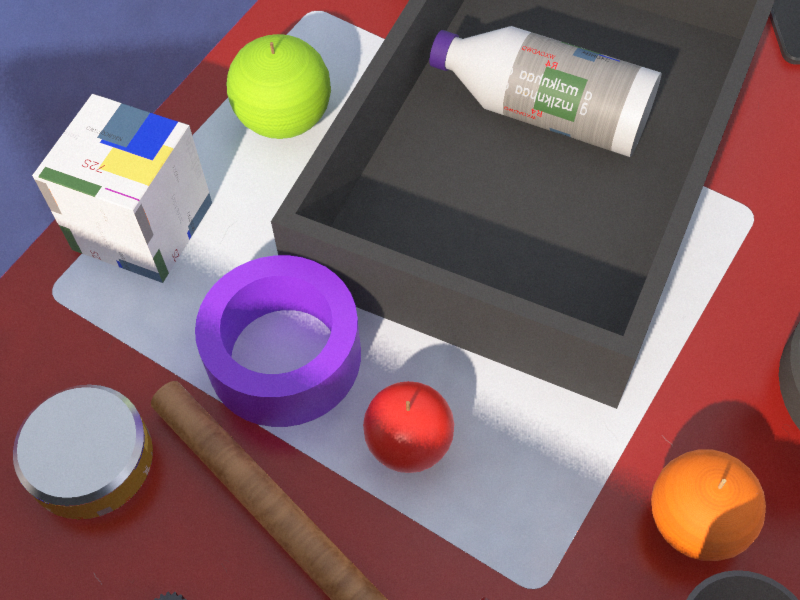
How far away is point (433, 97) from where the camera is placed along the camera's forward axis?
863mm

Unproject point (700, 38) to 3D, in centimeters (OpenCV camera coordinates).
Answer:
(25.5, -22.2, 89.0)

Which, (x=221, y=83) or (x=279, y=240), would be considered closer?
(x=279, y=240)

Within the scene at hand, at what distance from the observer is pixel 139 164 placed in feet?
2.36

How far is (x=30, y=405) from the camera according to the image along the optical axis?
2.406 ft

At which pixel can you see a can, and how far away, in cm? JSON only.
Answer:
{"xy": [83, 452], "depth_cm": 67.7}

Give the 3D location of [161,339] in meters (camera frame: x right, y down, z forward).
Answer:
(-0.172, 0.029, 0.757)

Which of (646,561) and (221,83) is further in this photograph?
(221,83)

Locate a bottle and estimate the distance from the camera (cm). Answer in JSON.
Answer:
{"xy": [552, 85], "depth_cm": 79.0}

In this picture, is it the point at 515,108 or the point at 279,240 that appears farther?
the point at 515,108

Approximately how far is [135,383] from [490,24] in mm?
430

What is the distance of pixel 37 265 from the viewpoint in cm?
79.2

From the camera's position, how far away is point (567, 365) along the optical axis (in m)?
0.70

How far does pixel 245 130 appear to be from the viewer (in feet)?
2.80

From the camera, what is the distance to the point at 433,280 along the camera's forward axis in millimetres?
689

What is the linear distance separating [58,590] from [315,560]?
0.551 ft

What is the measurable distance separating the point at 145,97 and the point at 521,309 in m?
0.79

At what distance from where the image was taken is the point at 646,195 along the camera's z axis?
80.9 centimetres

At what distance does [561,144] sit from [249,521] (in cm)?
38.2
